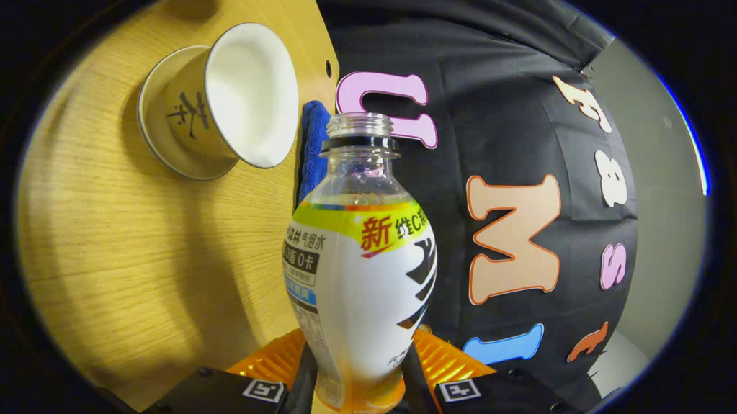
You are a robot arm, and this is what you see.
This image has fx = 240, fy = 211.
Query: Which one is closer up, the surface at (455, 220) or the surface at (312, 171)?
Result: The surface at (312, 171)
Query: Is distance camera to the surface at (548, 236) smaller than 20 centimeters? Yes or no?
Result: No
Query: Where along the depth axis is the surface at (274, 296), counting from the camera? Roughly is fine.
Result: 22 centimeters
